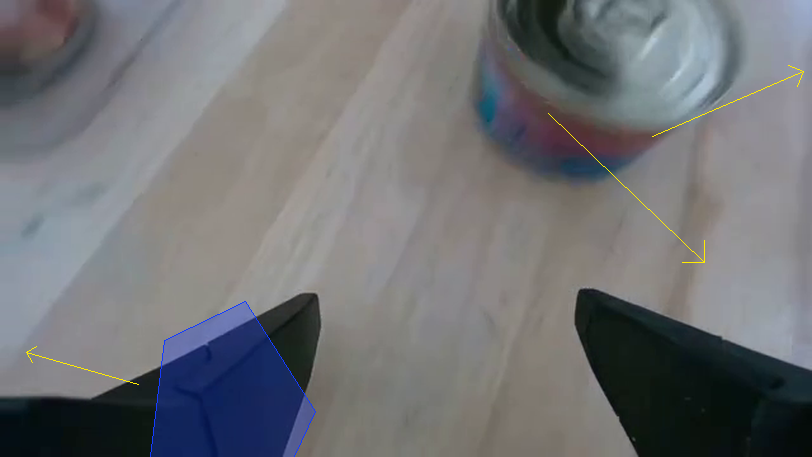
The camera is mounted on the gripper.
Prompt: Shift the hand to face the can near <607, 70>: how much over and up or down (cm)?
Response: Right 5.2 cm / up 6.0 cm.

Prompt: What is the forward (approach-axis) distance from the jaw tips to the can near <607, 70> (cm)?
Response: 4.2 cm.

